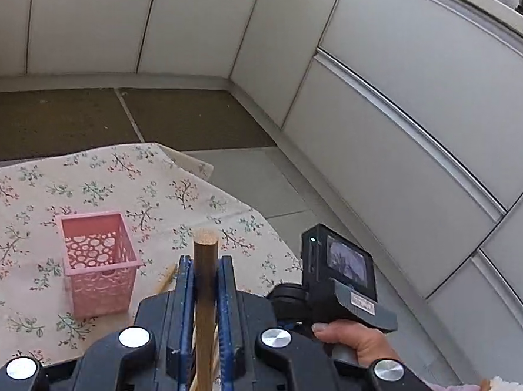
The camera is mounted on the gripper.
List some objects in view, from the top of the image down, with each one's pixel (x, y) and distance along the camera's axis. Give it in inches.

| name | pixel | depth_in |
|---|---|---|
| brown floor mat | [178, 120] | 50.2 |
| pink plastic basket | [102, 262] | 17.0 |

